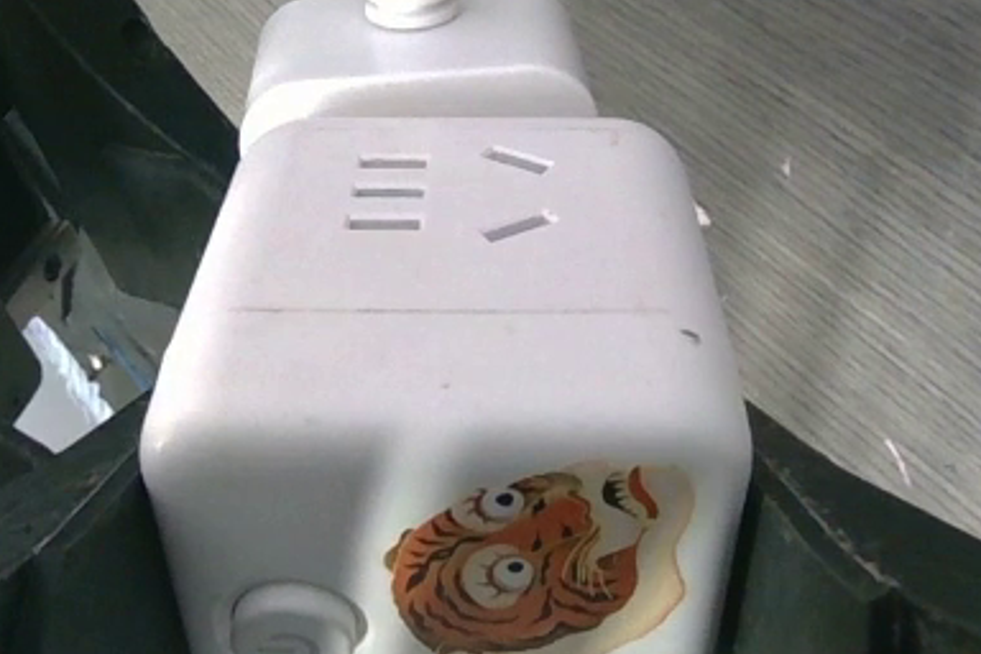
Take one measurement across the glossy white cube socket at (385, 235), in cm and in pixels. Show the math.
Actual span ≈ 5.4 cm
Endpoints: (195, 278), (682, 170)
Apparent span = sqrt((682 - 195)^2 + (278 - 170)^2) = 499 px
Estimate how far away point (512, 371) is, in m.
0.100
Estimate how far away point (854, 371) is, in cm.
21.7
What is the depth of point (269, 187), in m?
0.122
